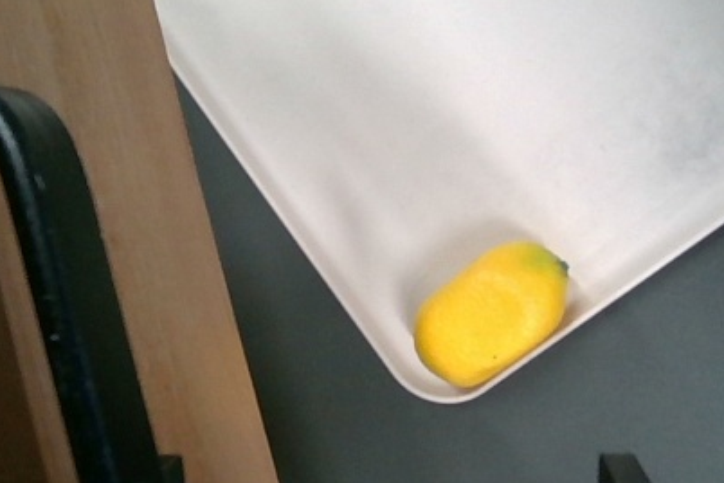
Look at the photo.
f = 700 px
[request] If something struck the lemon at (503, 303) on its left as seen in the photo, would the lemon at (503, 303) move toward the middle or the edge of the frame?
[reply] The edge
[request] If you guide a person sharing the camera's view toward the lemon at (503, 303) by clock directions, with 12 straight ahead, is it closer to 9 o'clock or 3 o'clock?
[reply] 3 o'clock
